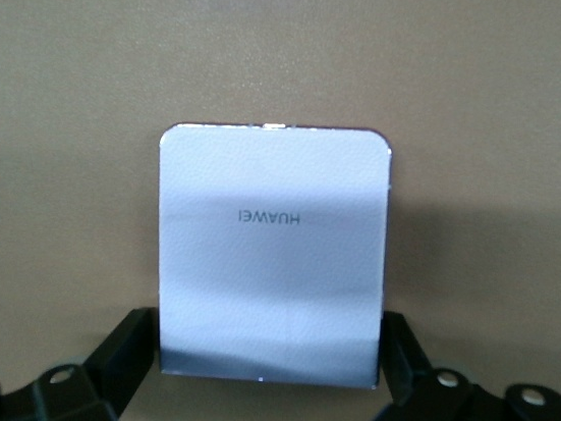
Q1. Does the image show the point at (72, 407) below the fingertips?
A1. yes

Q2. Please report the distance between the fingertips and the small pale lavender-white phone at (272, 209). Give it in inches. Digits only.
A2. 2.5

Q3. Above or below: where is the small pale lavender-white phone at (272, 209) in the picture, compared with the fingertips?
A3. above

